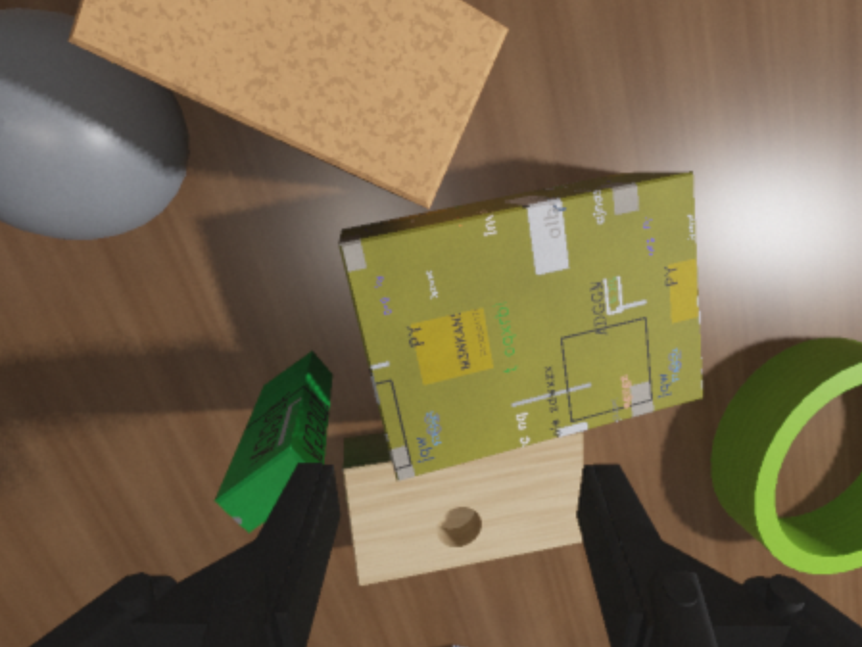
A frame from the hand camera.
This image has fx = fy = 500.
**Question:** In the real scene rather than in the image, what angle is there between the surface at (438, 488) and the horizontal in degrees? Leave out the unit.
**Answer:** 0

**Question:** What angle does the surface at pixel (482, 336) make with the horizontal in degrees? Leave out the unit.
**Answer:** 0

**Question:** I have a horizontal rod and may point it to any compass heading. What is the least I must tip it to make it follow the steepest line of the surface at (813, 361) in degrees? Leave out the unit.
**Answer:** 90

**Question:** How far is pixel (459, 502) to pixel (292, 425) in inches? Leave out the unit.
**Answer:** 3

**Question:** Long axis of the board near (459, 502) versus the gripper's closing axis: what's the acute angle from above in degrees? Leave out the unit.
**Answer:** 3

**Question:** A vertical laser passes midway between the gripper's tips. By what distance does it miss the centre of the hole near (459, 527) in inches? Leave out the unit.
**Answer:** 2

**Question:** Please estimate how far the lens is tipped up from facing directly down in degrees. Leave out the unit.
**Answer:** 18

